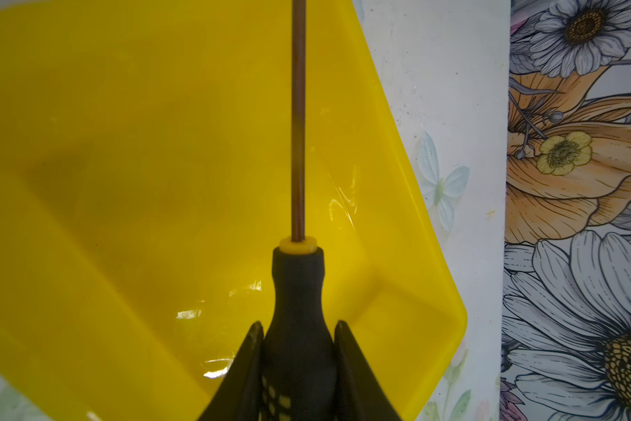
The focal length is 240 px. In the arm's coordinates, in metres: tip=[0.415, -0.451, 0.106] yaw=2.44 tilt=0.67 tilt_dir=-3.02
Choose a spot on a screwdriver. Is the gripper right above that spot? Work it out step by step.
Screwdriver: pixel (299, 378)
Going straight down, the gripper lands at: (242, 282)
Error right in the picture ≈ -0.014 m (as if seen from straight overhead; perspective puts the point's pixel right of the landing spot)
Error up in the picture ≈ 0.005 m (as if seen from straight overhead; perspective puts the point's pixel below the landing spot)
Picture right, in the arm's axes = (cos(yaw), sin(yaw)) = (cos(2.44), sin(2.44)) = (-0.764, 0.645)
Picture up, in the arm's axes = (-sin(yaw), cos(yaw)) = (-0.645, -0.764)
Move = error right × picture right + error up × picture up = -0.014 × (-0.764, 0.645) + 0.005 × (-0.645, -0.764) = (0.007, -0.013) m
Goal = tip + move = (0.415, -0.451) + (0.007, -0.013) = (0.422, -0.464) m
Length of the move = √(0.007² + (-0.013)²) = 0.015 m
Lined up (within 0.02 m)? 0.015 < 0.02, so yes
